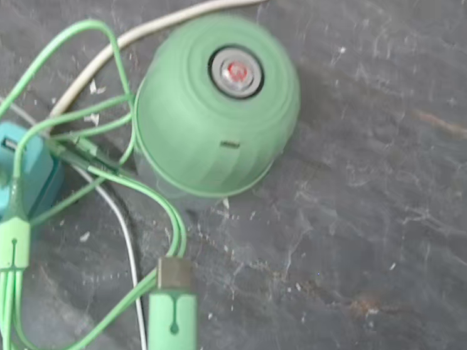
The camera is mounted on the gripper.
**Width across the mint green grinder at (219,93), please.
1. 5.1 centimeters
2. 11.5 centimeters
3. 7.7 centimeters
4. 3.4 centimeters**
3

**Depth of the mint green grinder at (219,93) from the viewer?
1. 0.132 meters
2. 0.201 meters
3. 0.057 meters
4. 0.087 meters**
2

